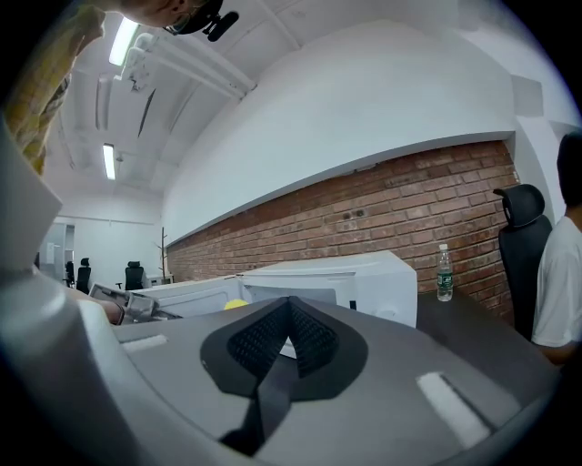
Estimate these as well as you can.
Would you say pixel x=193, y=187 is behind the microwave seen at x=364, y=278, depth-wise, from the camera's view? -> yes
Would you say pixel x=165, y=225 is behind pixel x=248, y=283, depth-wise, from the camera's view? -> yes
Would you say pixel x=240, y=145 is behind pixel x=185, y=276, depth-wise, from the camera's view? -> no
